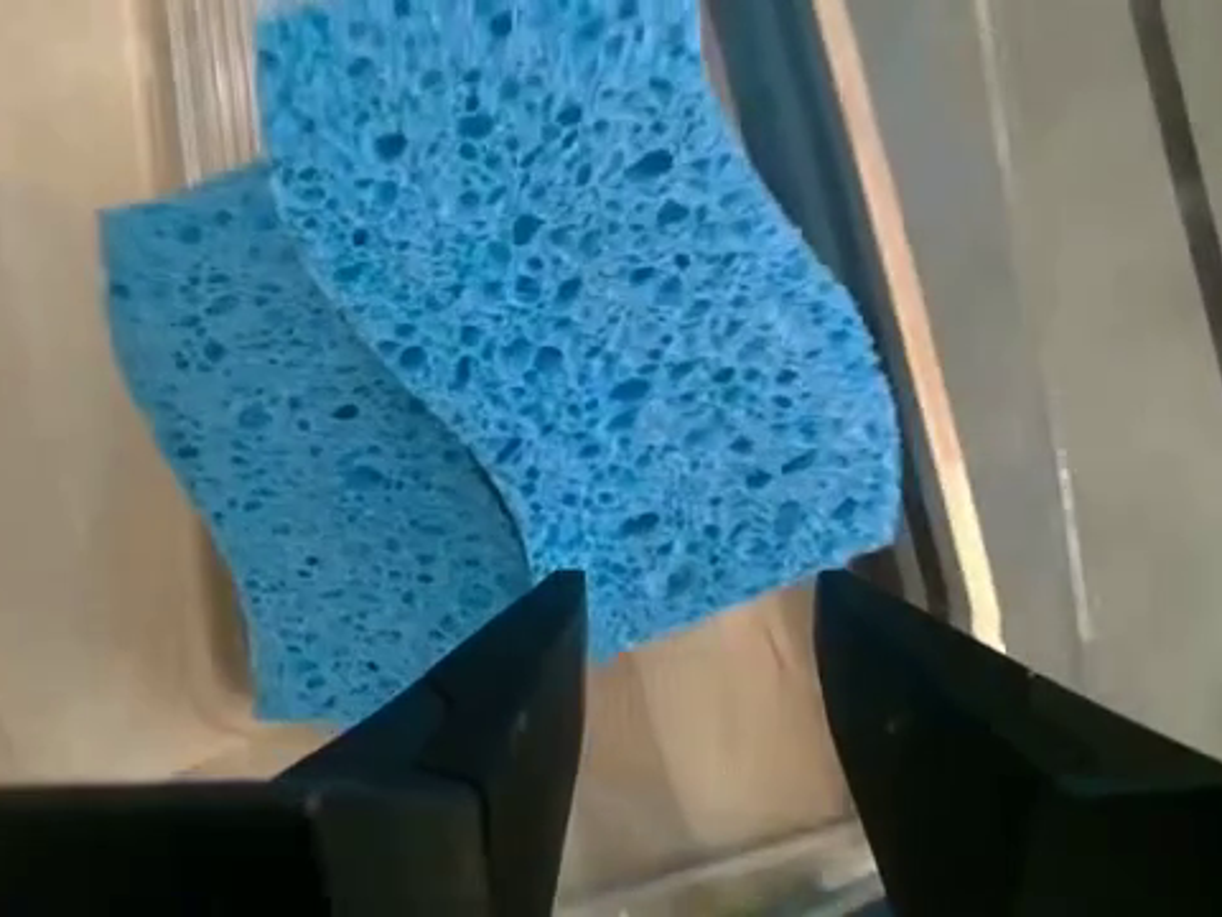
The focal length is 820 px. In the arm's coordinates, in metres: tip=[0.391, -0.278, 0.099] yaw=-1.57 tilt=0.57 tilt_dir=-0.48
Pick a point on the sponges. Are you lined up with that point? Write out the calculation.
Sponges: at (571, 334)
Spot straight below the gripper: (672, 592)
Offset right in the image ~ -0.018 m
Offset up in the image ~ 0.037 m
Image right, in the arm's axes = (cos(yaw), sin(yaw)) = (cos(-1.57), sin(-1.57)) = (0.001, -1.000)
Image up, in the arm's axes = (-sin(yaw), cos(yaw)) = (1.000, 0.001)
Move = offset right * image right + offset up * image up = -0.018 * (0.001, -1.000) + 0.037 * (1.000, 0.001) = (0.037, 0.018) m
New position = tip + move = (0.391, -0.278) + (0.037, 0.018) = (0.428, -0.260) m
Distance to move = sqrt(0.037**2 + 0.018**2) = 0.041 m
Lined up (within 0.02 m)? 0.041 >= 0.02, so no
